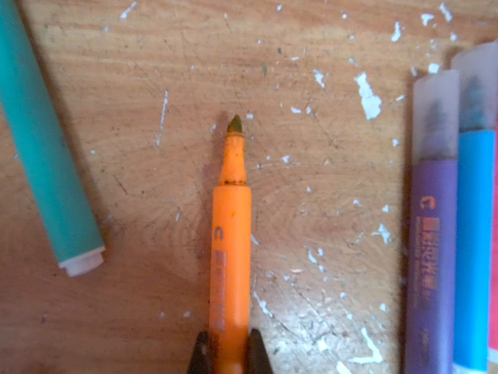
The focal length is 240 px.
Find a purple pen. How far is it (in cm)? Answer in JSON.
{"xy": [437, 88], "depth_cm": 10.4}
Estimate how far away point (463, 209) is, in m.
0.10
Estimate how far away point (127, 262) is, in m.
0.10
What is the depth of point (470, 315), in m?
0.10
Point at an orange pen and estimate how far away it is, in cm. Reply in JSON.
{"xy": [231, 218], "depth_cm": 8.8}
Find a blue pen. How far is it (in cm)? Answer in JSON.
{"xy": [475, 63], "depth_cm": 10.7}
